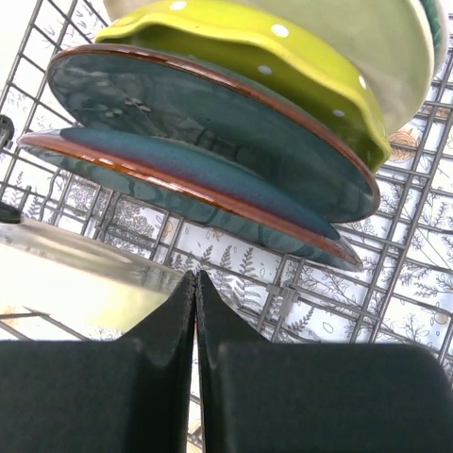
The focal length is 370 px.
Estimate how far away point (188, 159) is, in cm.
14.8
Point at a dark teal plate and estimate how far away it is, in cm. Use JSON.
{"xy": [180, 178], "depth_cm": 13.6}
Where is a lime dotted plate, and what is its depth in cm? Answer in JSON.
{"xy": [241, 38], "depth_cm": 15.3}
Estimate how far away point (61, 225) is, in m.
0.40
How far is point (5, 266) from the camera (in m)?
0.12
